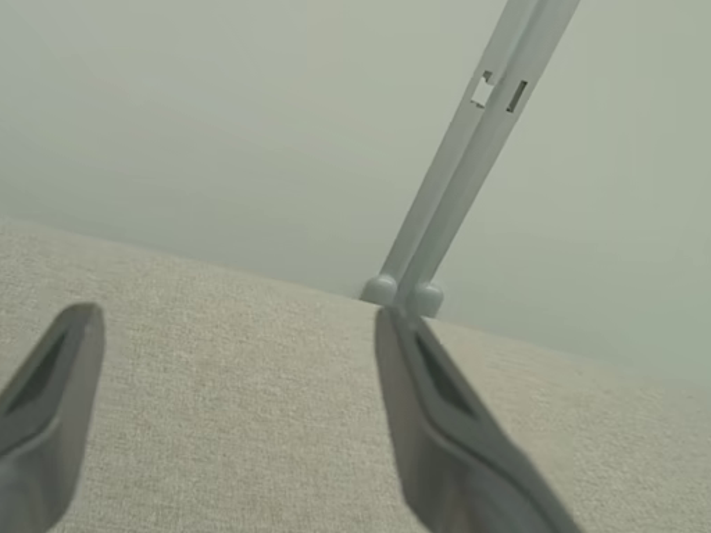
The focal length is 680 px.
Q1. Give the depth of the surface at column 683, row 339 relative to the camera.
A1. It's 956 mm away.

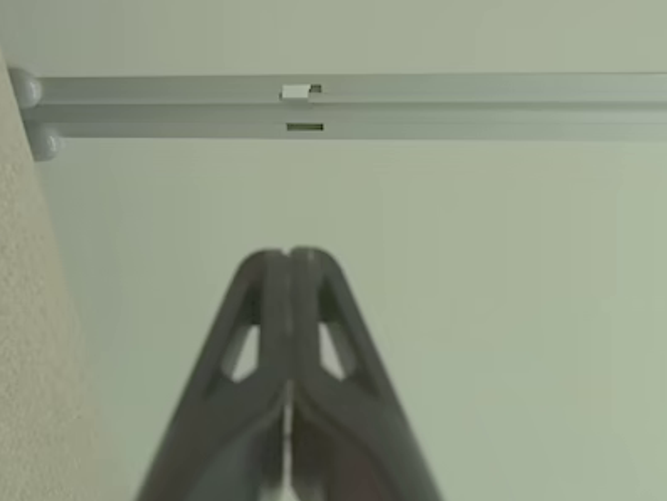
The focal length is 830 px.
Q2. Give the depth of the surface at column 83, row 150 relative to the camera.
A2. It's 747 mm away.

